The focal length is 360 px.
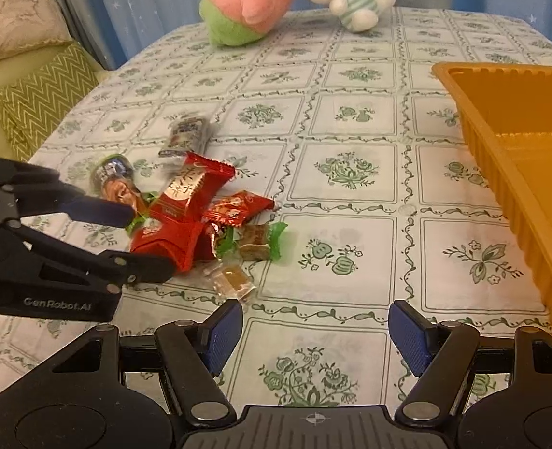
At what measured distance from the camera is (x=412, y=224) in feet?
0.76

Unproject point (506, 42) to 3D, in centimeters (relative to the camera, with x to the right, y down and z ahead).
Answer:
(35.1, -28.6, 42.7)

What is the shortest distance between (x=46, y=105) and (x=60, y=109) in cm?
5.7

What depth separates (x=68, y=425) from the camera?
0.05 m

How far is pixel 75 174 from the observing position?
1.198 feet

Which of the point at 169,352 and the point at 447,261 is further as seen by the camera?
the point at 447,261

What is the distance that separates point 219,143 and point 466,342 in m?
0.31

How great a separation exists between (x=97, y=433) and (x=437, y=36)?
0.59 metres

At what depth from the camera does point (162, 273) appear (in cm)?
21.8

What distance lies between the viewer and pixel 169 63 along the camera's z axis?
0.55 metres

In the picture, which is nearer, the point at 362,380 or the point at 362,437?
the point at 362,437

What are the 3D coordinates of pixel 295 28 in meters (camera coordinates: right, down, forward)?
(0.027, -0.339, 0.563)

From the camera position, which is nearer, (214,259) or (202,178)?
(214,259)

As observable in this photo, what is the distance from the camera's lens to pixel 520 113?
26.5cm

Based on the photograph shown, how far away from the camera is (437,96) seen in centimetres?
33.4

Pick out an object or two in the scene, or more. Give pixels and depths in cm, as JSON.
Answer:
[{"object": "orange tray", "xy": [475, 118], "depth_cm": 20.1}]

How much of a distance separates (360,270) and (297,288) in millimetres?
40

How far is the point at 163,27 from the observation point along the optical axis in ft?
3.45
